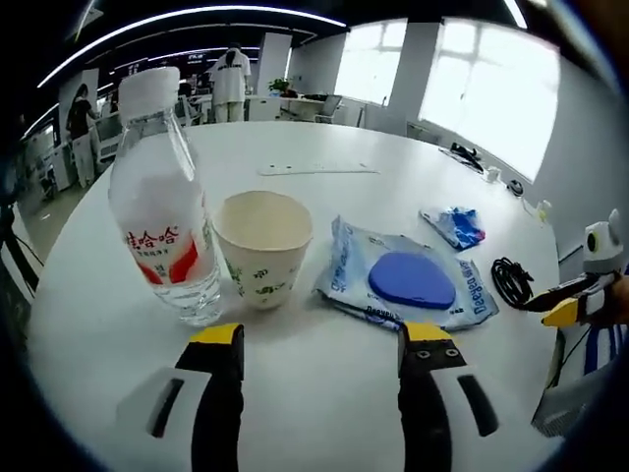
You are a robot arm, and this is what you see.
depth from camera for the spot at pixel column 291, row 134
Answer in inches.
25.5 in
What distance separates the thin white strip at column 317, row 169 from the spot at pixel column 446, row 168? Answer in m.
0.649 m
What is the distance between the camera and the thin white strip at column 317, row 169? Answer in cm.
42.5 cm
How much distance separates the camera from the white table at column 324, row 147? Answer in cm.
56.8 cm
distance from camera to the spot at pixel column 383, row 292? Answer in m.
0.191 m
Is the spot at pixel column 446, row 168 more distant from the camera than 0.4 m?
yes
